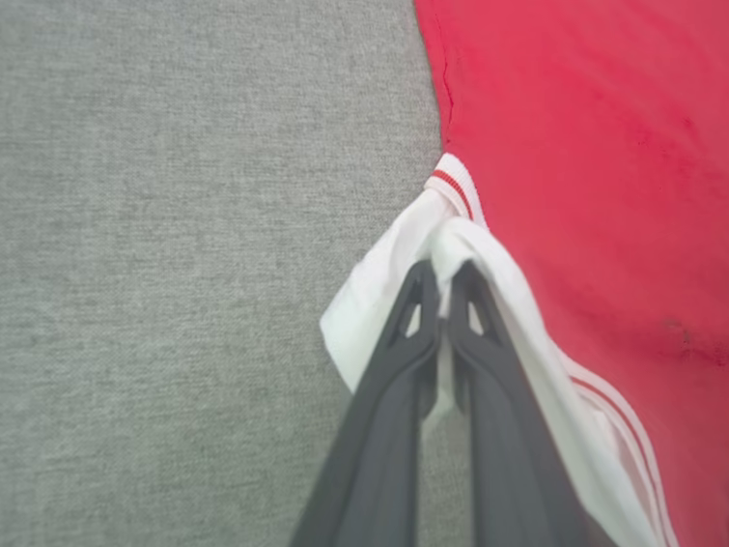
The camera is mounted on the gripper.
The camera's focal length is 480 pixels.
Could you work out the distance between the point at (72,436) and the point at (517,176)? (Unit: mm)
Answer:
167 millimetres
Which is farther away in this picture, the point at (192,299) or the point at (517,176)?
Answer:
the point at (517,176)
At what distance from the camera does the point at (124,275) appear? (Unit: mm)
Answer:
156 millimetres
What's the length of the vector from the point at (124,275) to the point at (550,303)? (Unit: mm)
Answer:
138 millimetres
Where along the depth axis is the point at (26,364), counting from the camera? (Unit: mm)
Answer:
147 millimetres
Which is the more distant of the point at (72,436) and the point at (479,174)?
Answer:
the point at (479,174)
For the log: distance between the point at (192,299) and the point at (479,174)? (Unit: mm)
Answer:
110 millimetres
